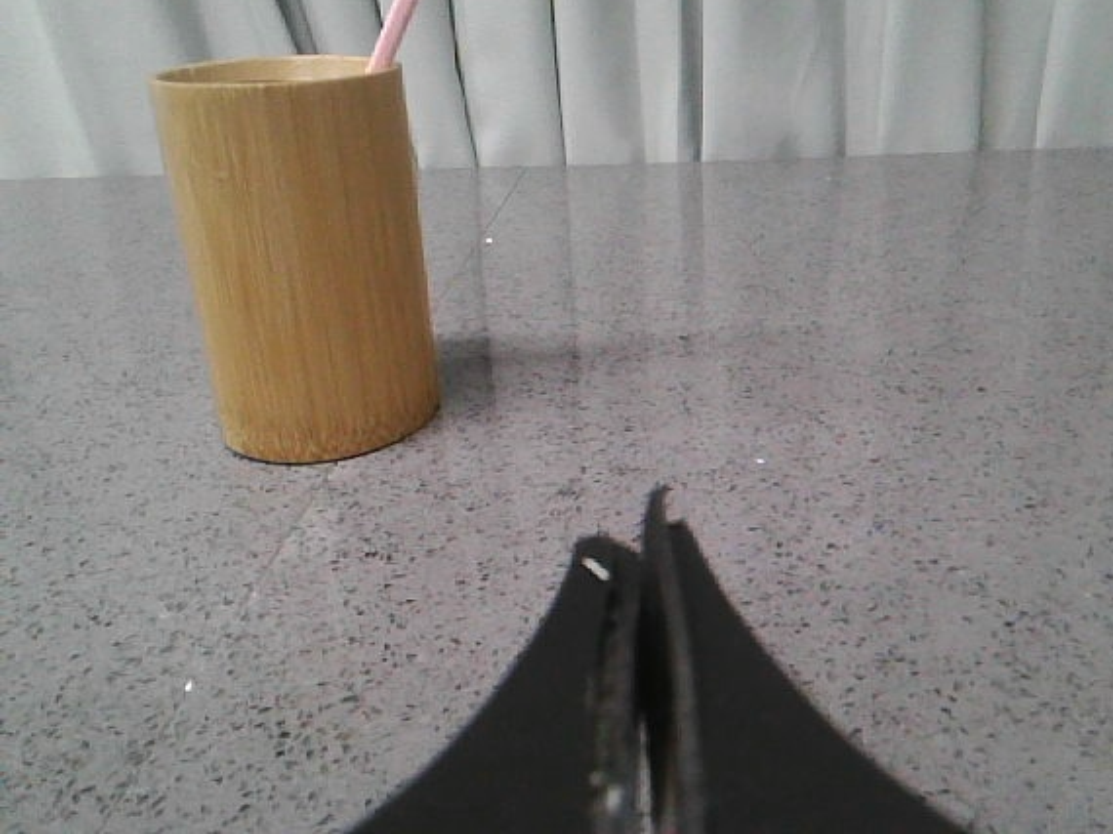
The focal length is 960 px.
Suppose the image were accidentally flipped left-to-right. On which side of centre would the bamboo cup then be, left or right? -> Right
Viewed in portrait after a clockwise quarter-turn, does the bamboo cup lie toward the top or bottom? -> Top
